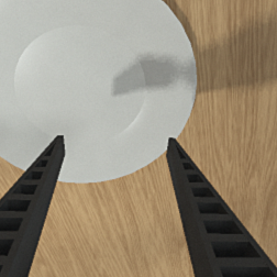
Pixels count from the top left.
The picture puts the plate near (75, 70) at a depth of 7.7 inches.
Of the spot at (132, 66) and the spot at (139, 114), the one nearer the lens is the spot at (132, 66).
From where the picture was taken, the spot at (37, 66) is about 7.4 inches away.
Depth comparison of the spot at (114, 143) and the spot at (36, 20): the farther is the spot at (114, 143).
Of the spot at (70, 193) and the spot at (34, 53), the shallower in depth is the spot at (34, 53).
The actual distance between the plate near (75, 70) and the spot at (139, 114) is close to 3.1 inches.
